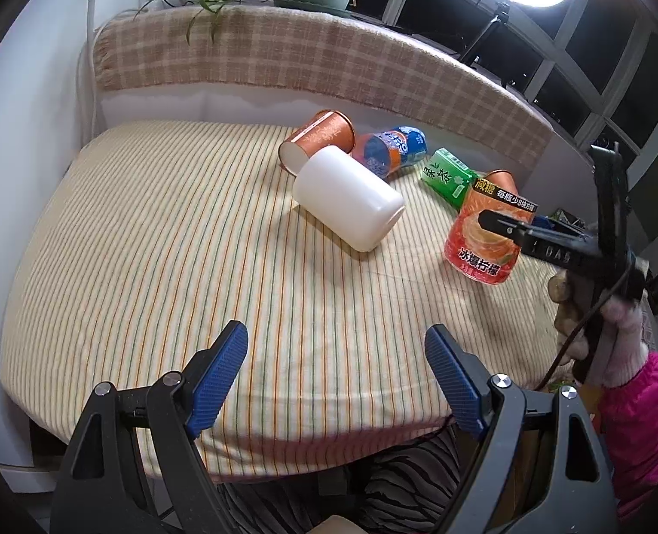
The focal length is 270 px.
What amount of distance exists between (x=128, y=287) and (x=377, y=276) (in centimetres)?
24.0

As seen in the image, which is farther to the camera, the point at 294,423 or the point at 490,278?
the point at 490,278

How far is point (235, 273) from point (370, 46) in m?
0.363

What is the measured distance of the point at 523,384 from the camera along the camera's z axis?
229mm

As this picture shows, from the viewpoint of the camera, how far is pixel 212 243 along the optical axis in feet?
0.769

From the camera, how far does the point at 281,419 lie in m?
0.169

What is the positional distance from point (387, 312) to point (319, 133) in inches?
8.43

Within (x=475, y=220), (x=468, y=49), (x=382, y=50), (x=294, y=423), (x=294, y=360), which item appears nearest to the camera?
(x=294, y=423)

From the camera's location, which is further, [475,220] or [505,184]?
[505,184]

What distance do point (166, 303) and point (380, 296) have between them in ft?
0.640

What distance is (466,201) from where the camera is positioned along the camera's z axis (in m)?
0.228

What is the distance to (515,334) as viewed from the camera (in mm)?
267

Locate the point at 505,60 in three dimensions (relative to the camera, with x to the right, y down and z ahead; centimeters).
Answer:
(89.0, -103.2, 78.8)

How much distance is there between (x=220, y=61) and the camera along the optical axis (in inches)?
11.10

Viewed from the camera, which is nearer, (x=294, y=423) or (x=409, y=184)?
(x=294, y=423)

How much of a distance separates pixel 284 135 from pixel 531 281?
1.481 feet

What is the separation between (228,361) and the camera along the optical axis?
93 mm

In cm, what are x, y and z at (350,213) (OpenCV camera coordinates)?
(1.9, -4.8, 23.3)

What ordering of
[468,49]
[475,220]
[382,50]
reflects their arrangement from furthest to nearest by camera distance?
[468,49], [382,50], [475,220]

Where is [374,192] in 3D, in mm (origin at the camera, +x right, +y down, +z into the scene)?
(40, -67, 228)

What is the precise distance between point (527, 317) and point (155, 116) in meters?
0.674

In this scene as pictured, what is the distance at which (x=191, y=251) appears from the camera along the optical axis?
0.223m

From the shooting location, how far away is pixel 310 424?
6.80 inches
